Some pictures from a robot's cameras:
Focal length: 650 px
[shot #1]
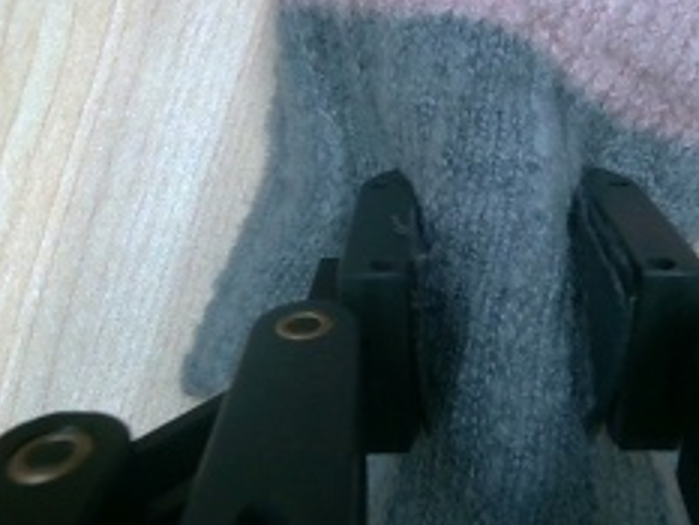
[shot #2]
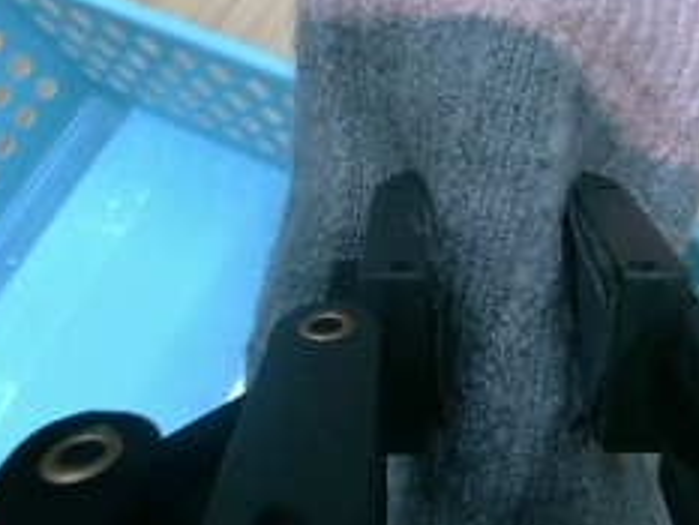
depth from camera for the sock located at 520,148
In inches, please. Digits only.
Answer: 3.7
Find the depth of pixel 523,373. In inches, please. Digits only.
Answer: 3.5
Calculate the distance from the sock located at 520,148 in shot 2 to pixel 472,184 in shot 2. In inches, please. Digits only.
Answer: 0.3
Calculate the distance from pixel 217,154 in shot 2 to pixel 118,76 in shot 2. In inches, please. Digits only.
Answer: 1.9
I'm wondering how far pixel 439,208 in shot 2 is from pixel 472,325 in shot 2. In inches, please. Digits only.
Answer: 0.7
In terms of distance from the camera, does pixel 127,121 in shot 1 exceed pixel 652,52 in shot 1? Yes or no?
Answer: Yes.
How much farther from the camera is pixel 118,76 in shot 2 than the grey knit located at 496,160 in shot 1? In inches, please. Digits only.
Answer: 7.4
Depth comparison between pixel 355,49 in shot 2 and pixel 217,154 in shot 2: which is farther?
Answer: pixel 217,154 in shot 2
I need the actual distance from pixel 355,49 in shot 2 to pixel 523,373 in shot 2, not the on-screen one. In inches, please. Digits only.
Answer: 2.4
